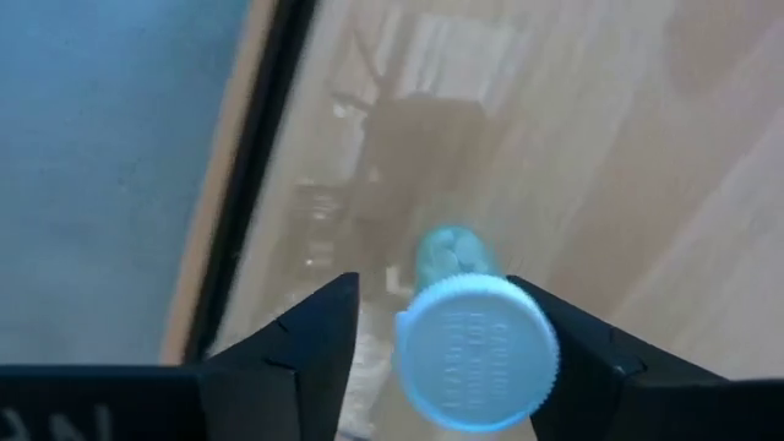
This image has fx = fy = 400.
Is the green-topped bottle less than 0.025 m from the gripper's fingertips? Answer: No.
